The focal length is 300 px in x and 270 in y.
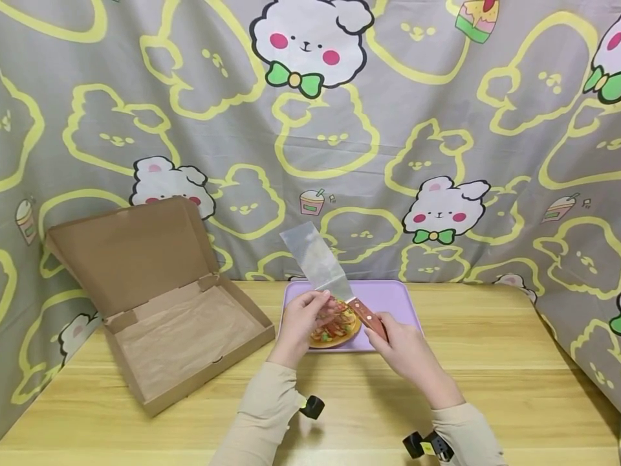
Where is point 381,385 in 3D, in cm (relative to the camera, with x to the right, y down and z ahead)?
(12.9, 30.7, 53.2)

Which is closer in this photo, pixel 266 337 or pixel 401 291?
pixel 266 337

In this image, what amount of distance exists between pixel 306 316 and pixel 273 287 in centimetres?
27.8

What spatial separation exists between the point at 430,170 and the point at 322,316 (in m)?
0.406

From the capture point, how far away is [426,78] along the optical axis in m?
0.517

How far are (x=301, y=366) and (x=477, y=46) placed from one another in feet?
2.380

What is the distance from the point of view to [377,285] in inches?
30.03

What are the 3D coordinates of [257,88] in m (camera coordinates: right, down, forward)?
(-0.089, -0.276, 0.533)

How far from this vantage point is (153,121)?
0.597 metres

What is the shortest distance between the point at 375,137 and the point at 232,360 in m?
0.539

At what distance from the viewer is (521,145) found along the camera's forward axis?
0.580 meters

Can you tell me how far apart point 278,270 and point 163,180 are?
34.1 cm

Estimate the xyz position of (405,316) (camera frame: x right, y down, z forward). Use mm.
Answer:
(213, 206, 653)

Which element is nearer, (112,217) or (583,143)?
(583,143)

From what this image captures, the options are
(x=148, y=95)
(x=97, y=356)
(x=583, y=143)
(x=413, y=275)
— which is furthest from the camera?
(x=413, y=275)

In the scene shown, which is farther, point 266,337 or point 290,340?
point 266,337

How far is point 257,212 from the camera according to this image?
2.270 ft

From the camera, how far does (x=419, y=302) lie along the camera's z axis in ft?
2.374

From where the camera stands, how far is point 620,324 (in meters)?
0.419

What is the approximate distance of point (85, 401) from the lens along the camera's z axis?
53.9 cm

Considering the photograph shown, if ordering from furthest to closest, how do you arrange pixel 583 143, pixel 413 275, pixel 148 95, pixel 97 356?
1. pixel 413 275
2. pixel 97 356
3. pixel 148 95
4. pixel 583 143

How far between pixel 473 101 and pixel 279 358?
0.613 metres

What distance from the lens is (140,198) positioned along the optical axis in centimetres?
68.7
